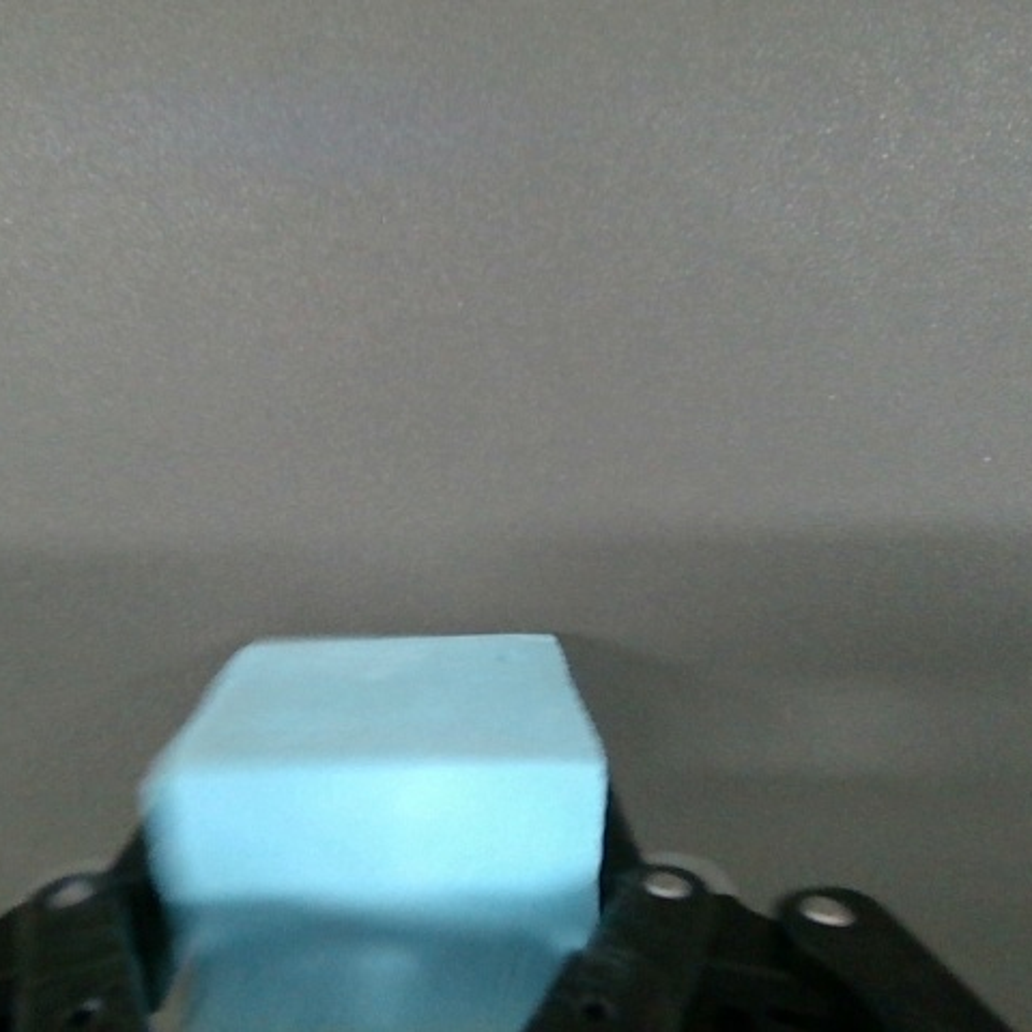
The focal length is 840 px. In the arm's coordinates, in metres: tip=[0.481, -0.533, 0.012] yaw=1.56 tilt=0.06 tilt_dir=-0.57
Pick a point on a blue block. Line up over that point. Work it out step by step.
Blue block: pixel (377, 785)
Going straight down, the gripper lands at: (395, 840)
Error right in the picture ≈ 0.003 m
Error up in the picture ≈ 0.034 m
Picture right, in the arm's axes = (cos(yaw), sin(yaw)) = (cos(1.56), sin(1.56)) = (0.011, 1.000)
Picture up, in the arm's axes = (-sin(yaw), cos(yaw)) = (-1.000, 0.011)
Move = error right × picture right + error up × picture up = 0.003 × (0.011, 1.000) + 0.034 × (-1.000, 0.011) = (-0.034, 0.003) m
New position = tip + move = (0.481, -0.533) + (-0.034, 0.003) = (0.447, -0.530) m
Length of the move = √((-0.034)² + 0.003²) = 0.034 m
Lined up to begin with (within 0.02 m)? 0.034 ≥ 0.02, so no
